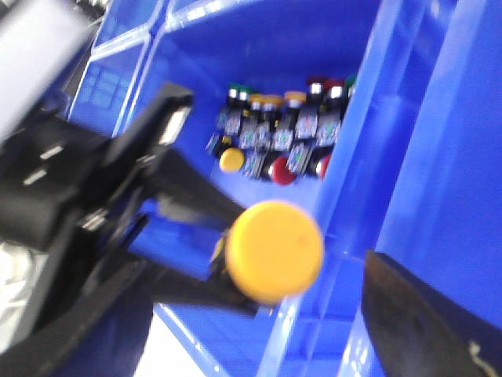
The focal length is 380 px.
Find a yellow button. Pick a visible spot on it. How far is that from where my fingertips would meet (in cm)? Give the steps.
Where the fingertips would meet: pixel (256, 284), depth ≈ 11.7 cm
Yellow button: pixel (274, 251), depth ≈ 13.3 cm
Ahead = object depth - fingertip depth = 13.3 - 11.7 = 1.6 cm
Right of the fingertips ≈ 0.6 cm
Down from the fingertips ≈ -0.7 cm
Total distance = √(ahead² + right² + down²) = √(1.6² + 0.6² + (-0.7)²) = 1.8 cm
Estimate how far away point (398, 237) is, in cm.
17.0
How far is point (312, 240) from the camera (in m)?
0.14
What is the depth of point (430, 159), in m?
0.17
